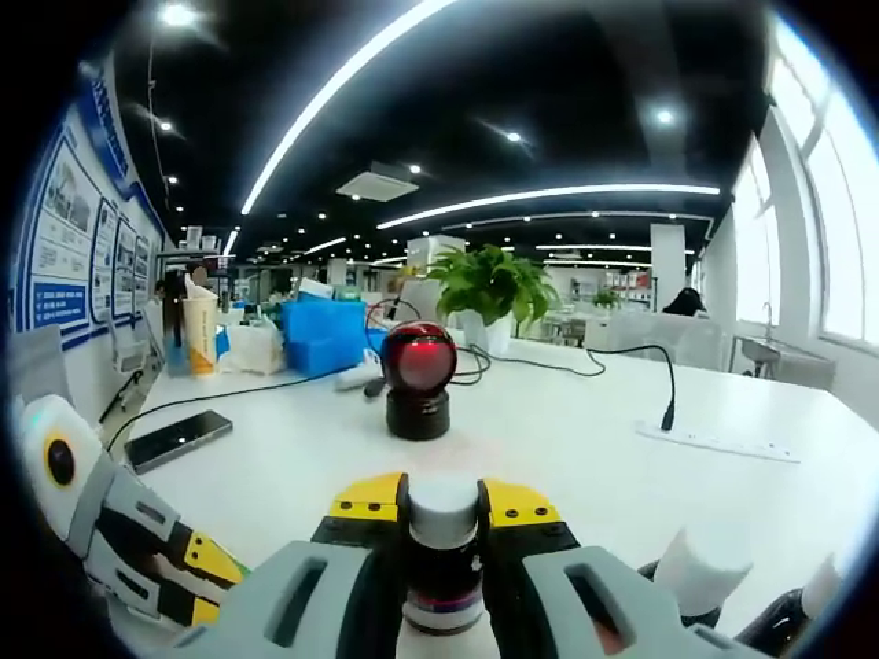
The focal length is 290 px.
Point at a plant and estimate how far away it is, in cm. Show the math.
Pixel: (489, 282)
Opposite edges: (490, 246), (496, 318)
Apparent size = sqrt((496 - 490)**2 + (318 - 246)**2) = 72 px
Real size ~ 19.4 cm
Distance = focal length * real size / apparent size = 290 * 19.4 / 72 = 78.1 cm
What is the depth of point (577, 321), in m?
3.707
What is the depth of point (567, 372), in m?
0.640
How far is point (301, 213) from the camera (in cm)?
486.7
